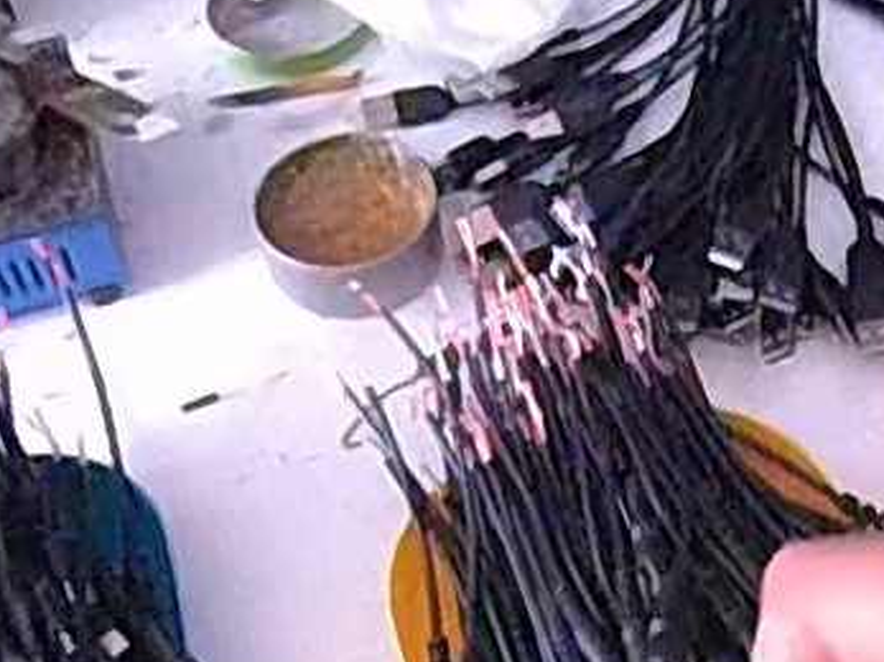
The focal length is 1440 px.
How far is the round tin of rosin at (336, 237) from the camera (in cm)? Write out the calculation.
Edge pixels: (253, 226), (440, 226)
Real span ≈ 6.7 cm
Apparent span = 440 - 253 = 187 px
Distance = focal length · real span / apparent span = 1440 · 6.7 / 187 = 51.6 cm
